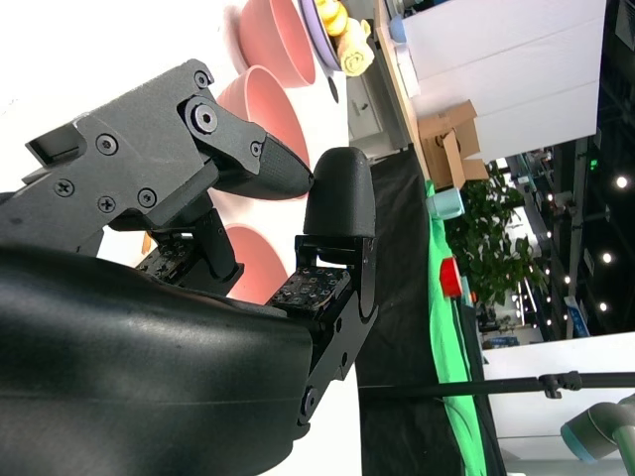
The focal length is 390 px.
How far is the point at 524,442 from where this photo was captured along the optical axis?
4.779 ft

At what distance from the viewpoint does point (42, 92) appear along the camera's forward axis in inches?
8.11

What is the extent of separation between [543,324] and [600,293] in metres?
0.77

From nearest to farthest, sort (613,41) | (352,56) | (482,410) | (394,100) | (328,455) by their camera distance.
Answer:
1. (328,455)
2. (352,56)
3. (482,410)
4. (394,100)
5. (613,41)

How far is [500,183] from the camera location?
136.19 inches

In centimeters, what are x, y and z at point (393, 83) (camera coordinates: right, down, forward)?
(33.8, -72.1, 179.4)

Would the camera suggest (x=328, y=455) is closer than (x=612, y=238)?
Yes

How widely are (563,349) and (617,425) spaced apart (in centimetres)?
66.4

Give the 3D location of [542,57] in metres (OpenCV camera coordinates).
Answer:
(1.110, -0.917, 1.931)

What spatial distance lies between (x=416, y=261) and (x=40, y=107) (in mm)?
843

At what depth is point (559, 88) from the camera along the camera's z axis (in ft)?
6.65

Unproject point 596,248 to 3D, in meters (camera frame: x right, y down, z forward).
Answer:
(3.029, 0.088, 4.233)

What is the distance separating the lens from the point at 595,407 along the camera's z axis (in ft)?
3.35

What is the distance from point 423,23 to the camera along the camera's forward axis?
1896 mm

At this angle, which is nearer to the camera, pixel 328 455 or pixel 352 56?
pixel 328 455

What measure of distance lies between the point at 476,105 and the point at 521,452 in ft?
5.54

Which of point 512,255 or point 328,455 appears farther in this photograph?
point 512,255

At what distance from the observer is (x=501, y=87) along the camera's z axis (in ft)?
6.74

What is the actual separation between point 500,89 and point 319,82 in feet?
5.59

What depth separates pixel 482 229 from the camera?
341.1cm

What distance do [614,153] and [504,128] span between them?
7.900 feet

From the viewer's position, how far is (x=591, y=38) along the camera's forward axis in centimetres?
184.9

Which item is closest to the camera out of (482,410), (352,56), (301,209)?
(301,209)
